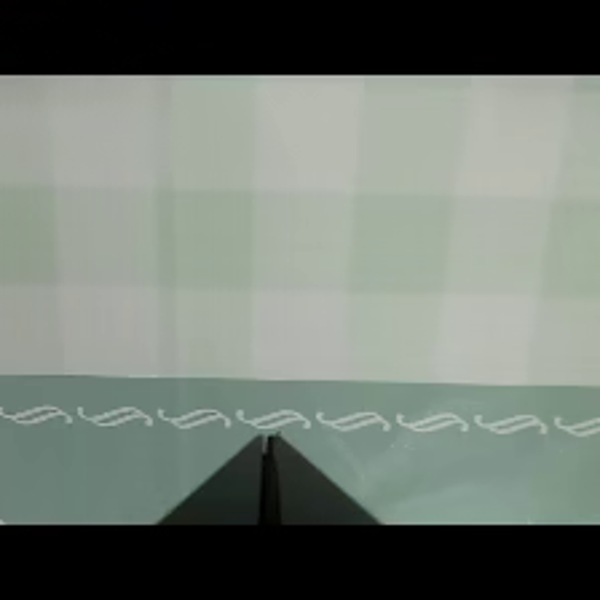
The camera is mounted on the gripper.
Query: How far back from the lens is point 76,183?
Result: 253 mm
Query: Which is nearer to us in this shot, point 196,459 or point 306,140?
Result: point 306,140
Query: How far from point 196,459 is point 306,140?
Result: 153 mm
